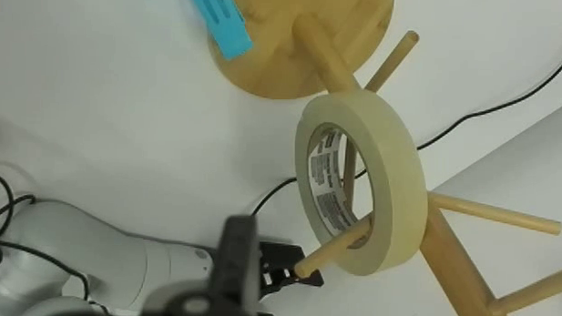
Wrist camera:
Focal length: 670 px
* **Euclidean distance the spot at pixel <444, 21> to the spot at pixel <481, 31> (centimetres):** 4.9
* **Euclidean distance the spot at pixel <16, 315> to the spot at pixel <355, 240> (centimetres):** 33.8
* **Euclidean distance the spot at pixel <434, 65> to the spot at pixel <138, 197> (centimetres):** 32.0
* **the spot at pixel <138, 197> camera range (centimetres):** 65.7
* **the spot at pixel <475, 303> range from camera (centimetres):** 36.2
* **the spot at pixel <481, 31> z-depth (centimetres):** 65.2
* **the spot at pixel <16, 315> distance to camera (centimetres):** 57.8
* **the spot at pixel <355, 240> depth from viewpoint (centimetres):** 39.1
